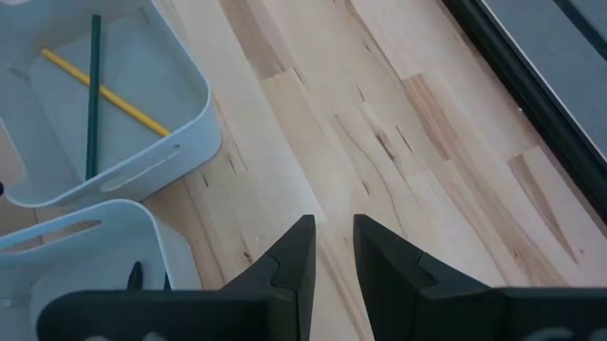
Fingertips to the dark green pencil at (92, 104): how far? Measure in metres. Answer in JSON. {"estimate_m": 0.280}
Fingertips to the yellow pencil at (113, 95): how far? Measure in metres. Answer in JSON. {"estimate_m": 0.273}
